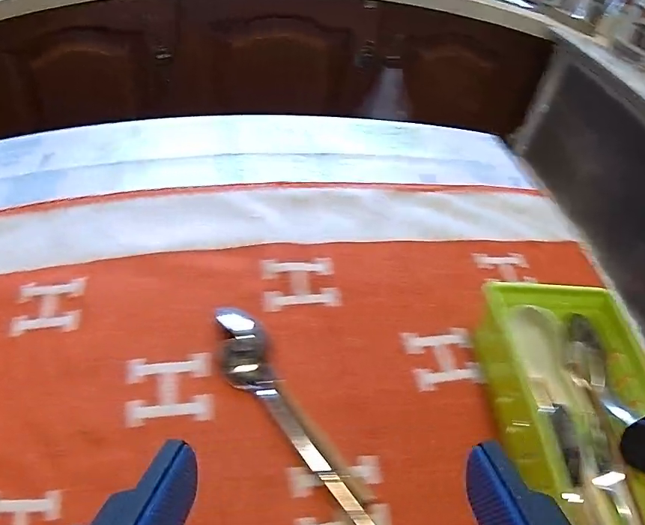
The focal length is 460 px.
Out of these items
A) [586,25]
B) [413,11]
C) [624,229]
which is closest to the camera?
[624,229]

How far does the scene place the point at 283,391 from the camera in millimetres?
253

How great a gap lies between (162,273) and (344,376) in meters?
0.142

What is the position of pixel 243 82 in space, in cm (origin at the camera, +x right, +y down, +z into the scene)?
(-14.3, -33.2, 79.4)

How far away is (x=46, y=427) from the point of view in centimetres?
21.4

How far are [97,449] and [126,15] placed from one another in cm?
69.6

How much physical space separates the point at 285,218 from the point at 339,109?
590mm

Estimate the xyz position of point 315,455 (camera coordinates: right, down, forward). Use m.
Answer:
(-0.004, 0.101, 0.227)

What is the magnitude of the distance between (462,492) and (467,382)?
0.075 meters

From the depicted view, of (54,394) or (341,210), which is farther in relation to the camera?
(341,210)

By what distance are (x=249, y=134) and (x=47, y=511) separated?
0.375 meters

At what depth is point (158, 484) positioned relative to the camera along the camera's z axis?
89mm

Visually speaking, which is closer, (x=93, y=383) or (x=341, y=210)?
(x=93, y=383)

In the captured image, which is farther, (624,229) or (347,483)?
(624,229)

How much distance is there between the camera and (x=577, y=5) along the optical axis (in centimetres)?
81.6

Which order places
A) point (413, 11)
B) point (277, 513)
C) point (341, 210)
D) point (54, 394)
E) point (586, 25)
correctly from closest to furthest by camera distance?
point (277, 513) → point (54, 394) → point (341, 210) → point (413, 11) → point (586, 25)

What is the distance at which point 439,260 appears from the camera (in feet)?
1.165

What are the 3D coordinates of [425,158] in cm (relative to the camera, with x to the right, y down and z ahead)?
(10.7, -11.1, 47.0)

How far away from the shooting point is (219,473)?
0.710 ft

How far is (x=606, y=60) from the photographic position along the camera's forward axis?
69.8cm

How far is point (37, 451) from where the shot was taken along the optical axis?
203mm

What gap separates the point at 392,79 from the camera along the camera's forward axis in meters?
0.843

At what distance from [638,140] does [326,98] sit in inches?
22.76
